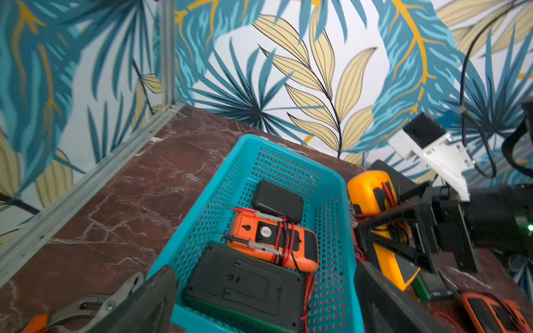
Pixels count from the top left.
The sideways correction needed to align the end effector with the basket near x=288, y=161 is 5.5 cm to the right.
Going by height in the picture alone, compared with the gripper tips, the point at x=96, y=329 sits lower.
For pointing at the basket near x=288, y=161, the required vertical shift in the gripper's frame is down.
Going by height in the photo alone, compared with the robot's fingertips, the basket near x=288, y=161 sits higher.
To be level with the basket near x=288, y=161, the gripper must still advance 34.4 cm.
